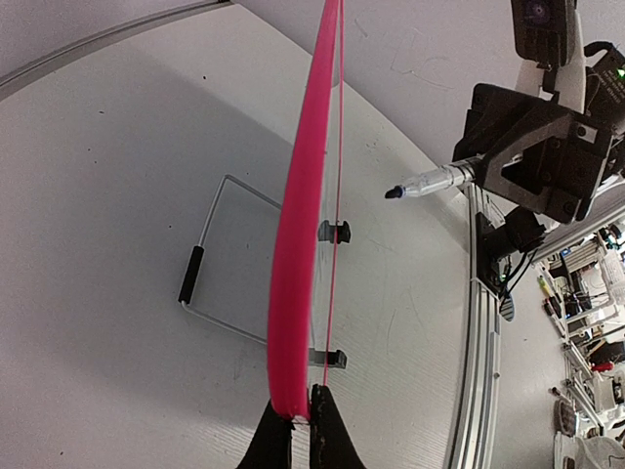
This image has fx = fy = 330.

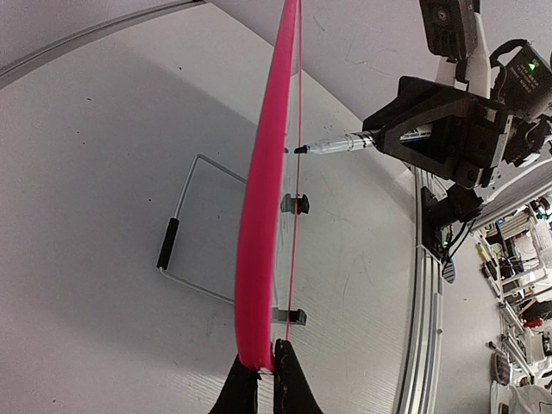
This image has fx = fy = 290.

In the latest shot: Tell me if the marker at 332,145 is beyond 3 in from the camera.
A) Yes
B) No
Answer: A)
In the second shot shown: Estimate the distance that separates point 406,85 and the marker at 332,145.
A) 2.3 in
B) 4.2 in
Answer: B)
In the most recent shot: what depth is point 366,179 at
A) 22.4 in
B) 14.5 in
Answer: A)
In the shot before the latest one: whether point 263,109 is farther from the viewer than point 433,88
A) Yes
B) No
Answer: B)
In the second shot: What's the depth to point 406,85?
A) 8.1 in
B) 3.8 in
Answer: A)
